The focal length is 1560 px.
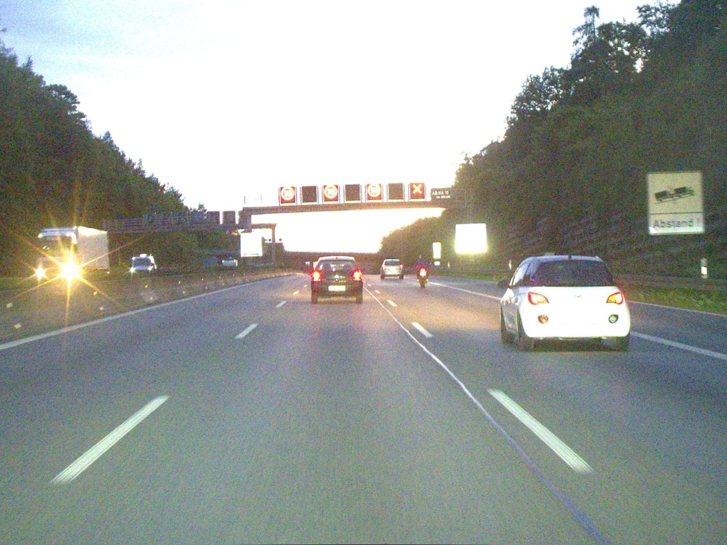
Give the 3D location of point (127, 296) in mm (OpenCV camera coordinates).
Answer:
(-6559, 658, 43211)

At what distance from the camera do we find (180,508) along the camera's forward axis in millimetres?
9186

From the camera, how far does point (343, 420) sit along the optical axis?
13.9 m

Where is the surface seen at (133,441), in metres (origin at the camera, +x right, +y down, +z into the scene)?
(-1.83, 1.34, 12.37)

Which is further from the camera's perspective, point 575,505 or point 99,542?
point 575,505

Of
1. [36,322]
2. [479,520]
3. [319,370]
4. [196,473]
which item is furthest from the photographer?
[36,322]

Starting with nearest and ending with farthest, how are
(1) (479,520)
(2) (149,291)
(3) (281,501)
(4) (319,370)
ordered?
(1) (479,520), (3) (281,501), (4) (319,370), (2) (149,291)

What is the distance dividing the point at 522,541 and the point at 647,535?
2.30 feet

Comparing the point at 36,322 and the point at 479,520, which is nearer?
the point at 479,520

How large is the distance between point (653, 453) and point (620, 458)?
569mm

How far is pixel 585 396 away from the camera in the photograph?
16.3m

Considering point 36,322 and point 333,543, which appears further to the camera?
point 36,322

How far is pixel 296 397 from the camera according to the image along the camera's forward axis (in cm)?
1620

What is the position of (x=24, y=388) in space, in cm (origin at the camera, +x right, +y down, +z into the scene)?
(-377, 128, 1731)

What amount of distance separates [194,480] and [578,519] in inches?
112

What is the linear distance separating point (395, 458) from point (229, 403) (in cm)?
447

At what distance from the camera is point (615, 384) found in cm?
1756

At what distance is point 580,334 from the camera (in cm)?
2219

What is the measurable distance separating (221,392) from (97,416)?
256 cm

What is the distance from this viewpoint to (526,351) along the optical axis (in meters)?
23.6

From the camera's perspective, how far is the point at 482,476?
10.5 metres

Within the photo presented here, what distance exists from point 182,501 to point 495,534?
211 cm

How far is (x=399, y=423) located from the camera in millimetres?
13571
